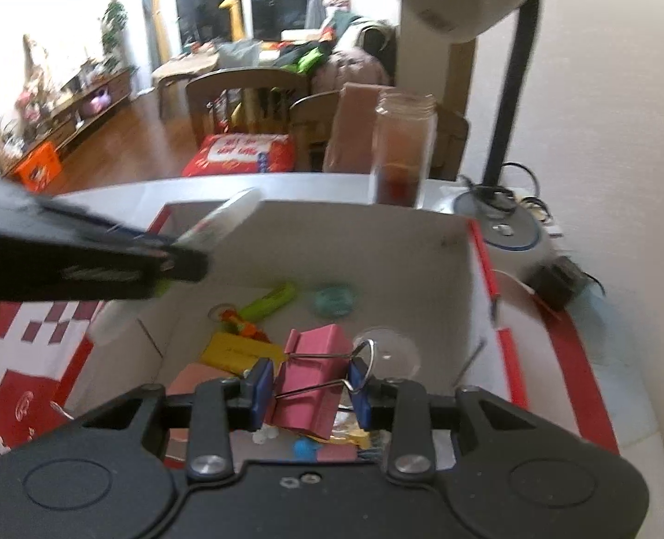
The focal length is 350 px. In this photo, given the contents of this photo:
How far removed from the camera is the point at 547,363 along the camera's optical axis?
0.291 metres

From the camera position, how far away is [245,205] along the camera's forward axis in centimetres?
21.8

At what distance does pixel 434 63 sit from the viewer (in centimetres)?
158.2

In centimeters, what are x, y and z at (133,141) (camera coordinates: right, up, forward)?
(-169.1, 113.5, 248.2)

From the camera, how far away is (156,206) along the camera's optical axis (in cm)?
47.1

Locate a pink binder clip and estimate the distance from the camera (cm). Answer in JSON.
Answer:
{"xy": [310, 377], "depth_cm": 12.7}

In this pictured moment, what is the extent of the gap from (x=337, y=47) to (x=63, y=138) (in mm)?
2518

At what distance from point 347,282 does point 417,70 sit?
1.750 meters

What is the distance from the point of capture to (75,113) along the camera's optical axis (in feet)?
8.046

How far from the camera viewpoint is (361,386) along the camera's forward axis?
0.105 m

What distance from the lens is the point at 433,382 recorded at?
280mm

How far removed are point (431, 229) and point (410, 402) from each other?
0.747 feet

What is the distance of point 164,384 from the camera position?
26.8cm

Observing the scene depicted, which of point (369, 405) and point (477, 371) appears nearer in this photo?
point (369, 405)

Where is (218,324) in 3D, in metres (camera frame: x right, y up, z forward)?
(-0.109, -0.052, 0.318)

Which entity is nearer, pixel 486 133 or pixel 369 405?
pixel 369 405

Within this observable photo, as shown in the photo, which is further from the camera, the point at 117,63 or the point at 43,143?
the point at 117,63

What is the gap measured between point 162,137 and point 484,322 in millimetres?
2924
